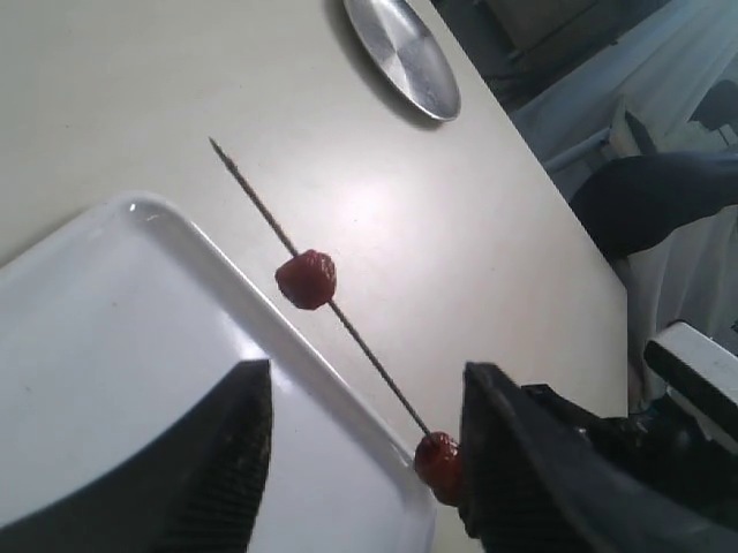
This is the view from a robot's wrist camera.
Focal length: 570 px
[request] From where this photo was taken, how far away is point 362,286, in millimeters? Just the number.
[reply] 411
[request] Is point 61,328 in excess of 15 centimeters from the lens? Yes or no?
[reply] Yes.
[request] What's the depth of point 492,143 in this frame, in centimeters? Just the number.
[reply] 75.1
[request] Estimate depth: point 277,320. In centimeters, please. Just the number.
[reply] 32.6
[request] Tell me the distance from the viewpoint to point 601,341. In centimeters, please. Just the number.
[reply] 71.8
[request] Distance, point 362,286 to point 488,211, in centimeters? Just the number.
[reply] 27.8
